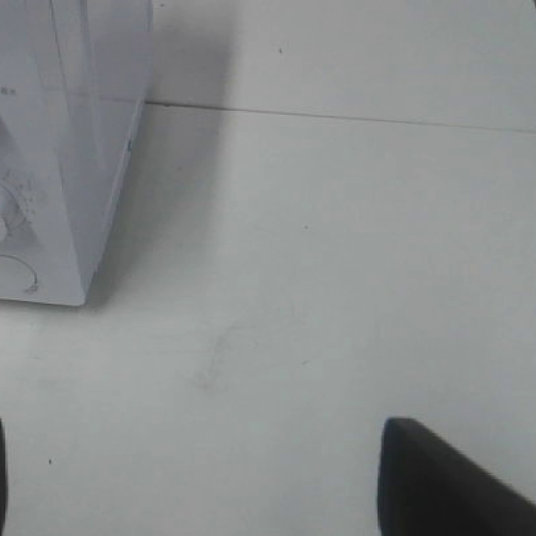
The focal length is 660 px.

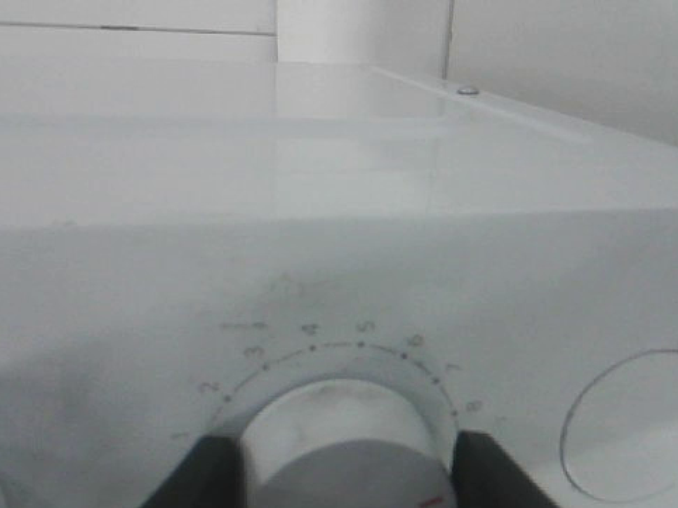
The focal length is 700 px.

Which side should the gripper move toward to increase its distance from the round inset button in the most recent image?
Left.
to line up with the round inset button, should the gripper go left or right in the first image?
Left.
